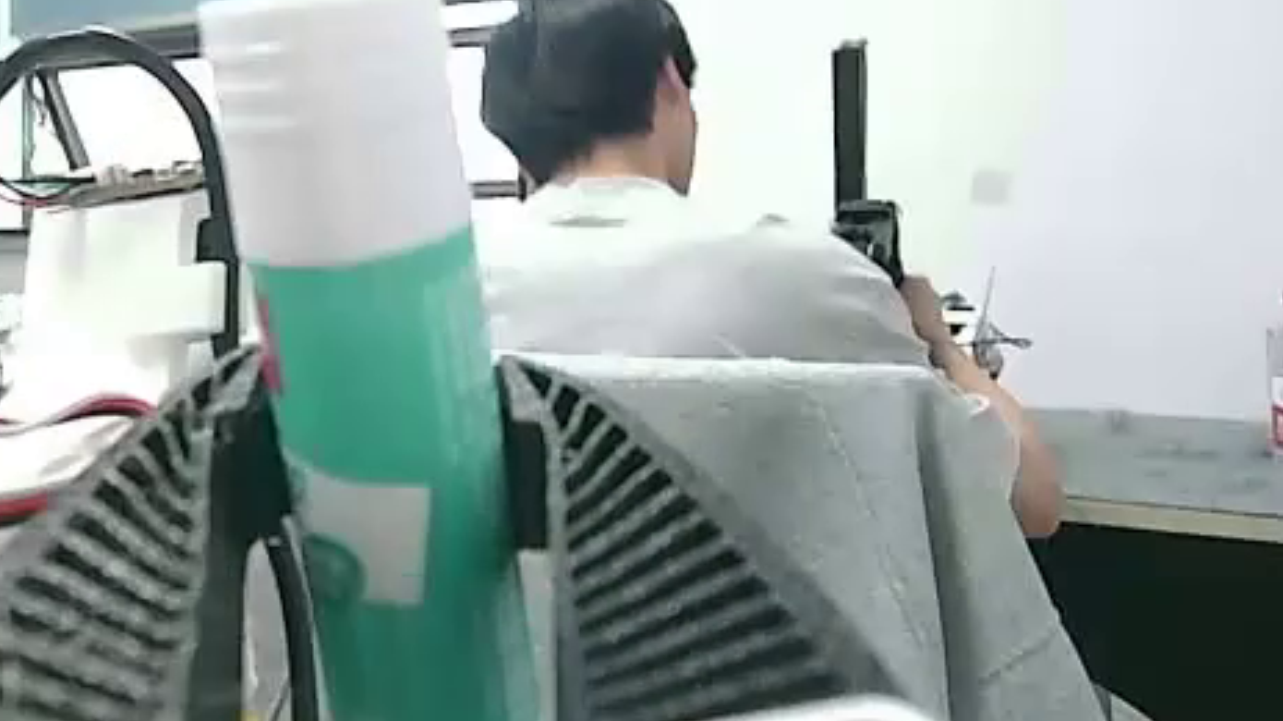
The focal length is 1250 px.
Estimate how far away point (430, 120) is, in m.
0.115
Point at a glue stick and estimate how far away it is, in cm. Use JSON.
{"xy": [353, 198], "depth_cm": 11.3}
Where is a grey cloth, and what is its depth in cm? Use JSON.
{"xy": [857, 467], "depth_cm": 62.6}
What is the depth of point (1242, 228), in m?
1.712
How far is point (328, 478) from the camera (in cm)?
11.9
